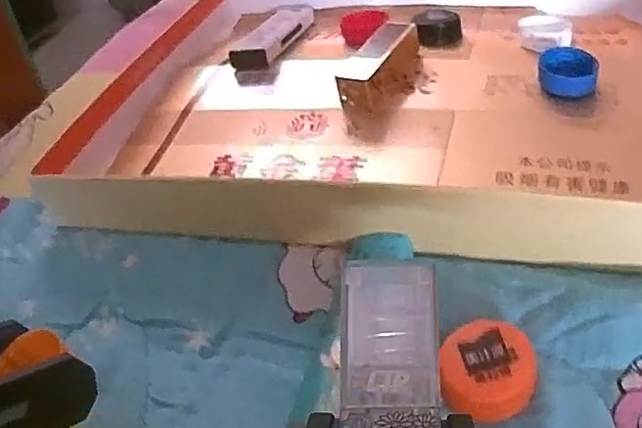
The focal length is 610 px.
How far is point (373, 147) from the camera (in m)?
0.271
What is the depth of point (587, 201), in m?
0.188
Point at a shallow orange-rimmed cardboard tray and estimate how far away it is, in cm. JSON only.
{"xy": [474, 167], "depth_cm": 25.4}
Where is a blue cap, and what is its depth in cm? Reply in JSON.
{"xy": [566, 71], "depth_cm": 28.6}
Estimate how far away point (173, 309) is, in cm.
22.3
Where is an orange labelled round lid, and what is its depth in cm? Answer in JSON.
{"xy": [484, 362], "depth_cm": 17.6}
